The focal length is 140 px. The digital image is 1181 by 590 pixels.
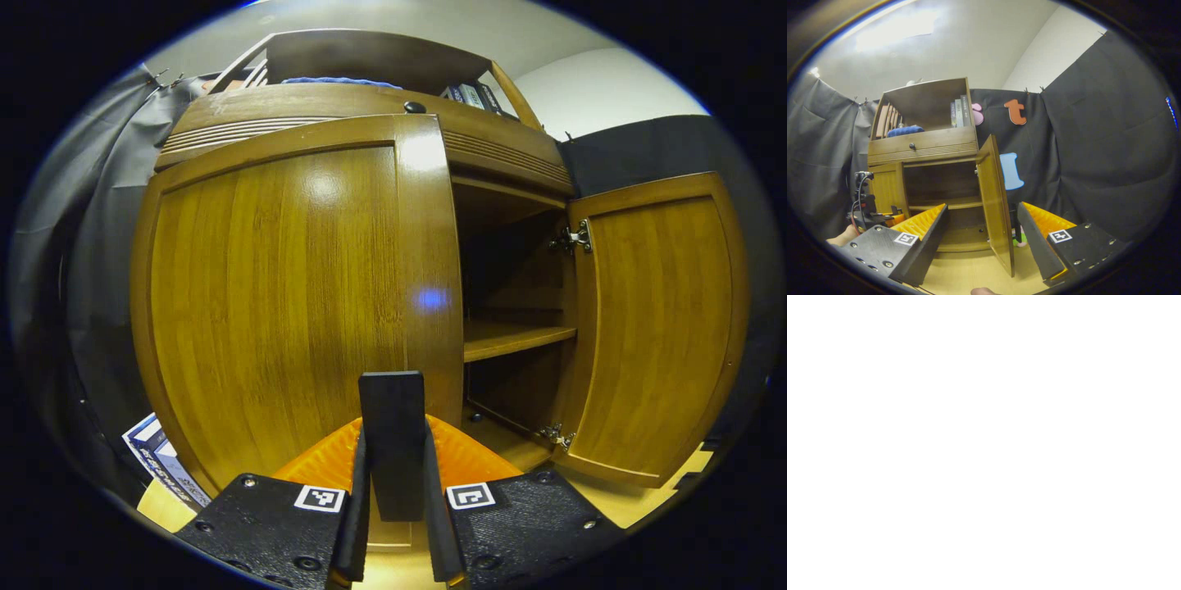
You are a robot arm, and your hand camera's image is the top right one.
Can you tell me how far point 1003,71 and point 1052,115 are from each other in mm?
1547

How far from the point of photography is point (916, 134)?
496mm

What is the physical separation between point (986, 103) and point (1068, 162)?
0.871 metres

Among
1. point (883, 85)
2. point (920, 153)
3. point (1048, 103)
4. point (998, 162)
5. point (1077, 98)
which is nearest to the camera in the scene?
point (998, 162)

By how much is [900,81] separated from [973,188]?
7.624ft

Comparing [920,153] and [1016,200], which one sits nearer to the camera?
[920,153]

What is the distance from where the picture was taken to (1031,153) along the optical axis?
975mm

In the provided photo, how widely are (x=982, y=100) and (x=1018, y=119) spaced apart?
353mm

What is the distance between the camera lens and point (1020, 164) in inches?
36.69

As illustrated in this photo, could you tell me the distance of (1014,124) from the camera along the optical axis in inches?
40.70

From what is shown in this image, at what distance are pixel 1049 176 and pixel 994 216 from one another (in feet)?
2.700

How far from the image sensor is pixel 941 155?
49.3 centimetres

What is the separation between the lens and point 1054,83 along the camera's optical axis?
3.300 ft

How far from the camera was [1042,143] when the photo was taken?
101.5 cm

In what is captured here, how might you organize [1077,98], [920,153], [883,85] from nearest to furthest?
1. [920,153]
2. [1077,98]
3. [883,85]

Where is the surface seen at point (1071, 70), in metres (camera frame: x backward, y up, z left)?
(-0.755, 0.763, -0.754)

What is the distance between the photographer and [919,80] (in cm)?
69.8

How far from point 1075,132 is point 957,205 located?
99.0 centimetres

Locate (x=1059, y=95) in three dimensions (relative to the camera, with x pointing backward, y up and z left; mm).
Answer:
(-969, 546, -692)

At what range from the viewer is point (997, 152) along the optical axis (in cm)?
25.2

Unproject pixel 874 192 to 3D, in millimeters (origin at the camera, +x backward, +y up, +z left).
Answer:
(-386, -216, 473)

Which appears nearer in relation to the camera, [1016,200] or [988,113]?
[1016,200]
